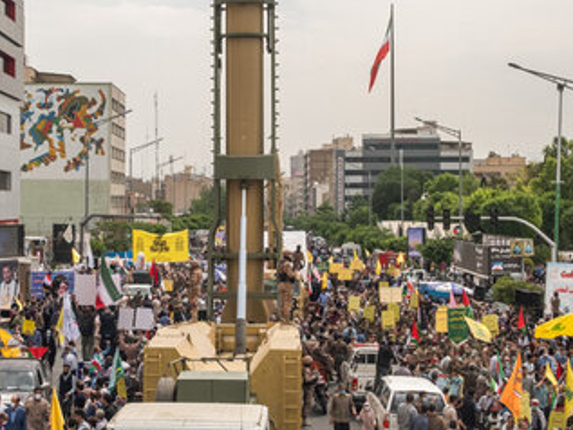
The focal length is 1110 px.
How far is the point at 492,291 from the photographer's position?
43.7m

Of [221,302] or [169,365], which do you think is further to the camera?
[221,302]

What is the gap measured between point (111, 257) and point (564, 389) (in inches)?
1048

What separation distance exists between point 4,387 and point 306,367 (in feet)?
22.8

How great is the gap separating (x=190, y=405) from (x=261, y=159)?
9.81 metres

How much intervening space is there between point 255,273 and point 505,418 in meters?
6.37

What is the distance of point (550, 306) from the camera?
1331 inches

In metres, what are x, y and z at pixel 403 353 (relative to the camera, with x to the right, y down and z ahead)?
(3.12, 3.68, 29.68)

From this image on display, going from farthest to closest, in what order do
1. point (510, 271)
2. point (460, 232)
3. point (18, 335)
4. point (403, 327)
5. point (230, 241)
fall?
point (460, 232) > point (510, 271) > point (403, 327) > point (18, 335) > point (230, 241)

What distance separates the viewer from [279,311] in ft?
79.2

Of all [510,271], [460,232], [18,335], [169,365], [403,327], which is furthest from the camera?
[460,232]

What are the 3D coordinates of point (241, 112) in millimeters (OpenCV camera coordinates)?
(-942, -2126, 22986)

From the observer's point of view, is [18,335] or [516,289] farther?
[516,289]

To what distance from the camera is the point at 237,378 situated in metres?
15.2

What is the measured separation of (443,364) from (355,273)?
1084 inches

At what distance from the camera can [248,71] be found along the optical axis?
2308 centimetres

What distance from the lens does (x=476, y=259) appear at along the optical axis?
49.8 metres

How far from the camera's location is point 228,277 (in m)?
22.9

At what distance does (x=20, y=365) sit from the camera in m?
22.2

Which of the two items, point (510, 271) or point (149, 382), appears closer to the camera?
point (149, 382)

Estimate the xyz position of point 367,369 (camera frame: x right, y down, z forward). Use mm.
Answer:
(1950, 3718, 26757)

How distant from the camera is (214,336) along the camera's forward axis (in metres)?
20.6

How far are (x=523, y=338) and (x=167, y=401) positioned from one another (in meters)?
19.1
